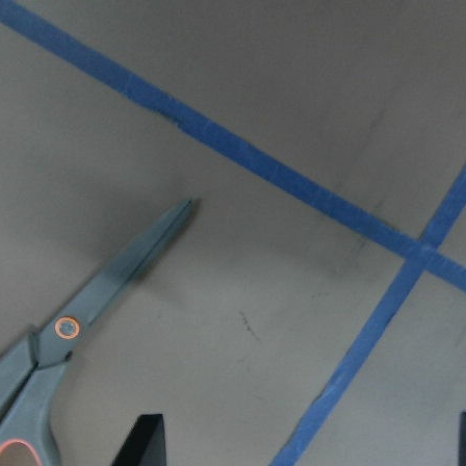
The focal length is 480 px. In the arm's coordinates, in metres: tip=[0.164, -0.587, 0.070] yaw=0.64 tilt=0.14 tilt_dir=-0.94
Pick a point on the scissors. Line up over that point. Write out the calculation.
Scissors: pixel (10, 392)
Where the gripper would land: (297, 334)
Offset right in the image ~ -0.135 m
Offset up in the image ~ -0.023 m
Image right, in the arm's axes = (cos(yaw), sin(yaw)) = (cos(0.64), sin(0.64)) = (0.802, 0.597)
Image up, in the arm's axes = (-sin(yaw), cos(yaw)) = (-0.597, 0.802)
Move = offset right * image right + offset up * image up = -0.135 * (0.802, 0.597) + (-0.023) * (-0.597, 0.802) = (-0.095, -0.099) m
Goal = tip + move = (0.164, -0.587) + (-0.095, -0.099) = (0.069, -0.686) m
Distance to move = sqrt((-0.095)**2 + (-0.099)**2) = 0.137 m
Lined up before the move (within 0.02 m)? 0.137 >= 0.02, so no
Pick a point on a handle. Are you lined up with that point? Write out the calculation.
Handle: pixel (24, 426)
Where the gripper would land: (297, 334)
Offset right in the image ~ -0.129 m
Offset up in the image ~ -0.041 m
Image right, in the arm's axes = (cos(yaw), sin(yaw)) = (cos(0.64), sin(0.64)) = (0.802, 0.597)
Image up, in the arm's axes = (-sin(yaw), cos(yaw)) = (-0.597, 0.802)
Move = offset right * image right + offset up * image up = -0.129 * (0.802, 0.597) + (-0.041) * (-0.597, 0.802) = (-0.079, -0.110) m
Goal = tip + move = (0.164, -0.587) + (-0.079, -0.110) = (0.085, -0.697) m
Distance to move = sqrt((-0.079)**2 + (-0.110)**2) = 0.135 m
Lined up (within 0.02 m)? 0.135 >= 0.02, so no
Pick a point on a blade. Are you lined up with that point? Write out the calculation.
Blade: pixel (79, 312)
Where the gripper would land: (297, 334)
Offset right in the image ~ -0.101 m
Offset up in the image ~ 0.014 m
Image right, in the arm's axes = (cos(yaw), sin(yaw)) = (cos(0.64), sin(0.64)) = (0.802, 0.597)
Image up, in the arm's axes = (-sin(yaw), cos(yaw)) = (-0.597, 0.802)
Move = offset right * image right + offset up * image up = -0.101 * (0.802, 0.597) + 0.014 * (-0.597, 0.802) = (-0.089, -0.049) m
Goal = tip + move = (0.164, -0.587) + (-0.089, -0.049) = (0.075, -0.636) m
Distance to move = sqrt((-0.089)**2 + (-0.049)**2) = 0.102 m
Lined up (within 0.02 m)? 0.102 >= 0.02, so no
